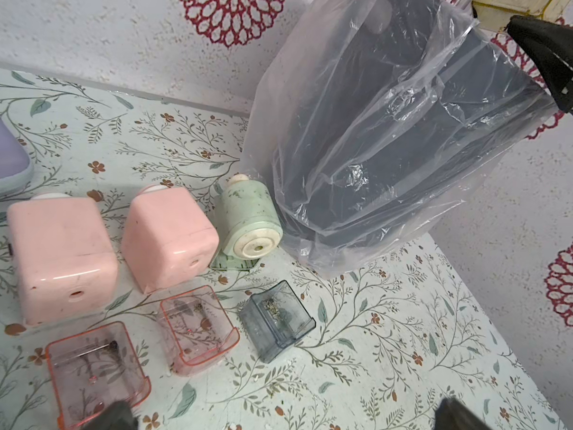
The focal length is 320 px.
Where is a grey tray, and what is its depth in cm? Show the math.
Location: (279, 328)
Opposite edges: (254, 293), (291, 346)
Span in pixels = sqrt((291 - 254)^2 + (346 - 293)^2) = 65 px
Actual span: about 6.4 cm
Depth = focal length * actual span / span in pixels = 320 * 6.4 / 65 = 31.5 cm
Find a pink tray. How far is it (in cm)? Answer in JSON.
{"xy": [97, 373], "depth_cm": 23.7}
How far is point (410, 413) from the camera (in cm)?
36.3
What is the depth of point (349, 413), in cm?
32.5
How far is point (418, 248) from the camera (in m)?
0.579
